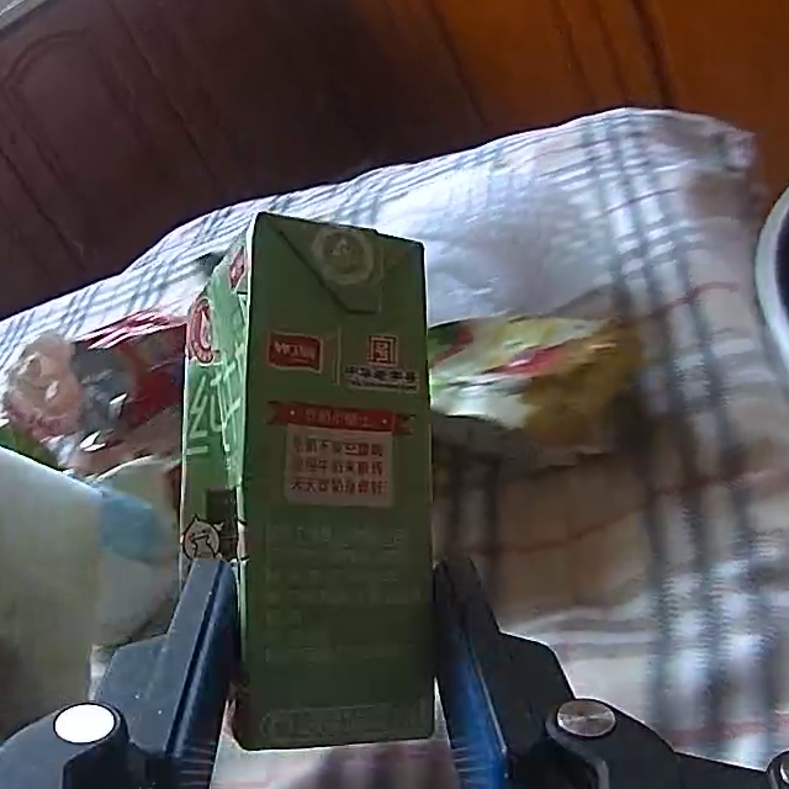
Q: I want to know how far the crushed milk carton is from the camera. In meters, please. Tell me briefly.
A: Somewhere near 0.112 metres.
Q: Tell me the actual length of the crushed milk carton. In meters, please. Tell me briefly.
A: About 0.081 metres, I think.
